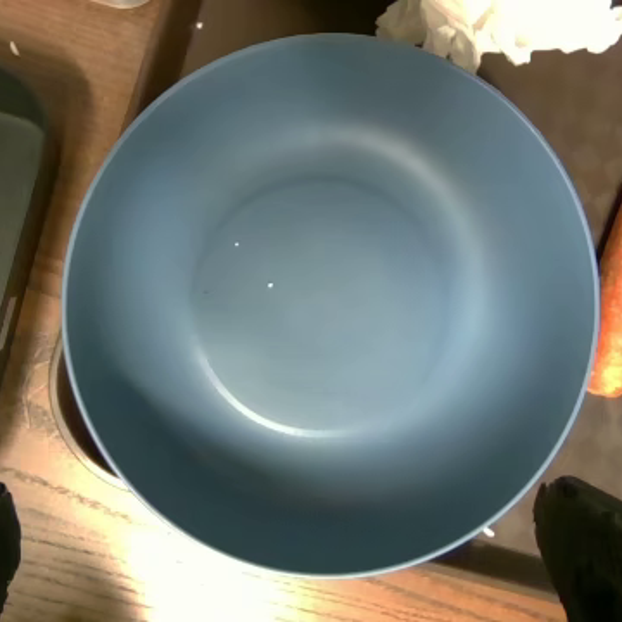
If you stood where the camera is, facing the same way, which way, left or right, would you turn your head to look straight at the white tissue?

right

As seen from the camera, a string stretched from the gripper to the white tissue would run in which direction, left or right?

right

